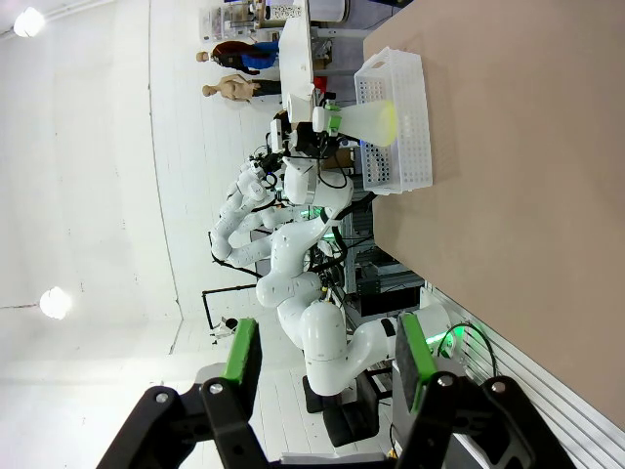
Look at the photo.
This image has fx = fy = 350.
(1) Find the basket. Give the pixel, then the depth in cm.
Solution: (405, 147), 66.6 centimeters
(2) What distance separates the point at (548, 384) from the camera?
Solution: about 52.2 centimeters
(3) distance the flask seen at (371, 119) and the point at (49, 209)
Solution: about 504.8 centimeters
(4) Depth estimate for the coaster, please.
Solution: not in frame
